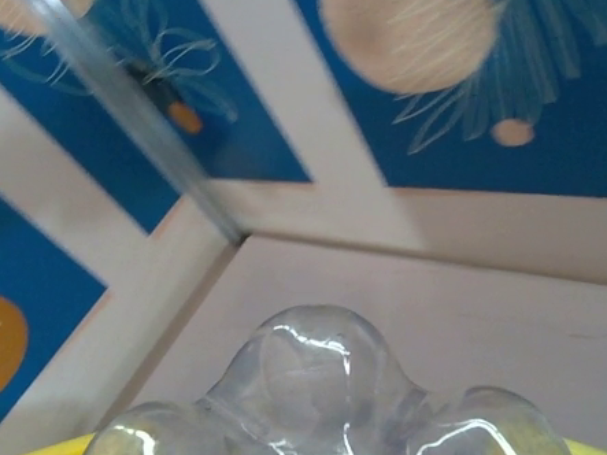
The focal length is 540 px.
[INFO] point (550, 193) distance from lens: 0.57 m
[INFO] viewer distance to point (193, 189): 0.97 m
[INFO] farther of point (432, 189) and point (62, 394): point (62, 394)
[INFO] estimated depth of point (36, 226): 0.79 m
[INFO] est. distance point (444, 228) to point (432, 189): 0.07 m
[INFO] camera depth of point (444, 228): 0.72 m
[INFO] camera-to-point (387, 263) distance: 0.80 m
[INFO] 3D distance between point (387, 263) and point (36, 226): 0.52 m
